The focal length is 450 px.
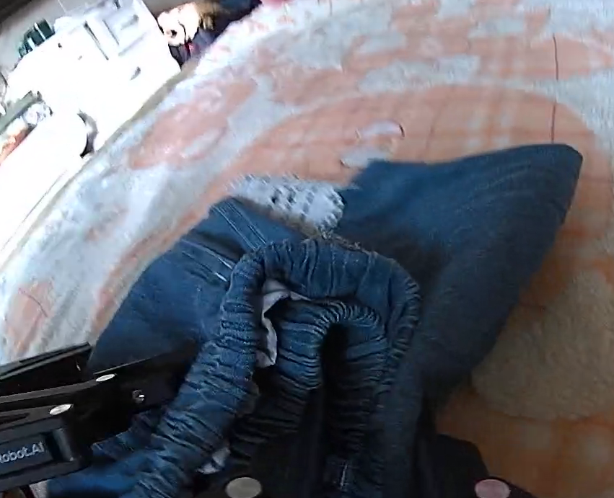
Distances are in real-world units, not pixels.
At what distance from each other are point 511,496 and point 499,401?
0.223 feet

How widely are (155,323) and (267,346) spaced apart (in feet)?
0.266

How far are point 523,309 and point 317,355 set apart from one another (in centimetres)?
8.0

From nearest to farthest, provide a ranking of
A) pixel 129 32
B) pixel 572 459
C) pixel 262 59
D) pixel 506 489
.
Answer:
pixel 506 489 < pixel 572 459 < pixel 262 59 < pixel 129 32

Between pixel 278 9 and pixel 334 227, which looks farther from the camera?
pixel 278 9

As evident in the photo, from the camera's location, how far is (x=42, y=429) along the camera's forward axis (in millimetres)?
99

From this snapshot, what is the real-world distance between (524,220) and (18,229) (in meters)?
1.456

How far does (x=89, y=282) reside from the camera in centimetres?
35.2

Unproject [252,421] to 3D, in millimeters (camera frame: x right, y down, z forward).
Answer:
(-16, 49, 120)

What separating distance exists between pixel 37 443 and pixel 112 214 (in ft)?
1.251

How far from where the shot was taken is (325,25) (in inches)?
23.01

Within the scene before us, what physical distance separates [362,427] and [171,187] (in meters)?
0.339

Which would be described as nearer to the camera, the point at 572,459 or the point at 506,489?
the point at 506,489

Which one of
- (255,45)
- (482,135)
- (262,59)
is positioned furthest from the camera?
(255,45)

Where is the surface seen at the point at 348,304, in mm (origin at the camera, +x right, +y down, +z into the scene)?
(12, 16, 130)

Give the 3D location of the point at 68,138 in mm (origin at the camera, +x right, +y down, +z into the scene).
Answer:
(-820, -391, 1321)

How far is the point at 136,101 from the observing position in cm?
152.0

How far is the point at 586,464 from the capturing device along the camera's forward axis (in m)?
0.098

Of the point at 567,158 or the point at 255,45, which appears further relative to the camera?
the point at 255,45

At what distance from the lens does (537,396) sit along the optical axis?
12.1 cm

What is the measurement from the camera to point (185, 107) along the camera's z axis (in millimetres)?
595

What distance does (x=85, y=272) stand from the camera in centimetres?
37.1

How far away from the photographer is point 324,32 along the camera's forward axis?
1.819ft
